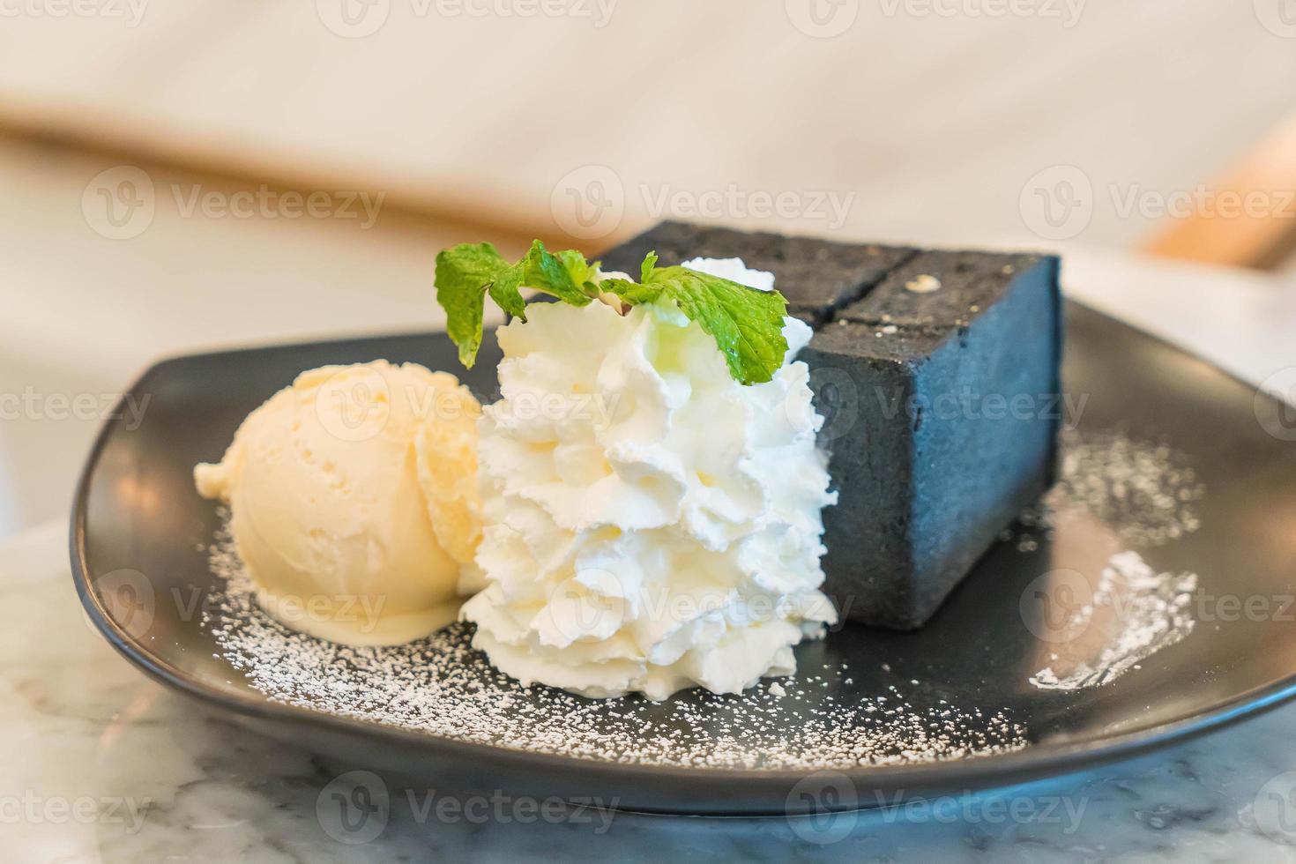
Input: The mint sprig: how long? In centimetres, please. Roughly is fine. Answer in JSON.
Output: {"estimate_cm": 6}
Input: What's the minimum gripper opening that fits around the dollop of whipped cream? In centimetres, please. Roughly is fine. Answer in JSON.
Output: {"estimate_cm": 6}
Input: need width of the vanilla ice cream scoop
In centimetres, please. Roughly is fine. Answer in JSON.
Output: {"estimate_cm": 5}
